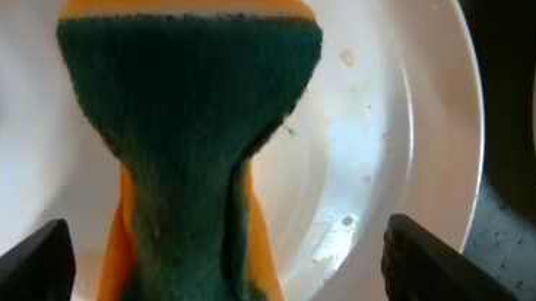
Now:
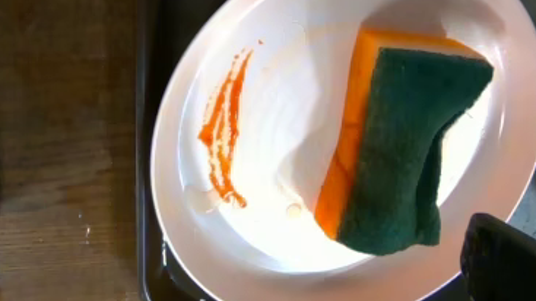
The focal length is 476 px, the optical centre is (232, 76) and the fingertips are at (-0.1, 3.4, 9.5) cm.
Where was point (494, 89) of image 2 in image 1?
[379, 63]
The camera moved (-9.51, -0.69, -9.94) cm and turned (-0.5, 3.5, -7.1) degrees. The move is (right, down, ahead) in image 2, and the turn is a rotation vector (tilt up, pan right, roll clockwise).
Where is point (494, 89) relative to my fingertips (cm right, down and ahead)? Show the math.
Match in image 1: (379, 63)
Lens distortion: small
Corrected for the turn = (379, 63) rotated by (0.5, -3.5, 7.1) degrees = (349, 75)
Disparity in x = 349 − 494 = -145 px
Pixels from centre = 349 − 232 = 117 px
Depth = (focal length × move right − pixels from centre × move ahead) / disparity = (476 × (-9.51) − 117 × (-9.94)) / (-145) = (-4526.76 − (-1162.98)) / (-145) = -3363.78 / (-145) = 23.2 cm
Right of the camera = (x − centre x) × depth / focal length = (494 − 232) × 23.2 / 476 = 12.8 cm
Down from the camera = (y − centre y) × depth / focal length = (89 − 76) × 23.2 / 476 = 0.6 cm
From the fingertips = (right, down, depth) − fingertips = (12.8, 0.6, 23.2) − (-0.1, 3.4, 9.5) = (12.9, -2.8, 13.7) cm
If I closed now, would that point be between the fingertips? no
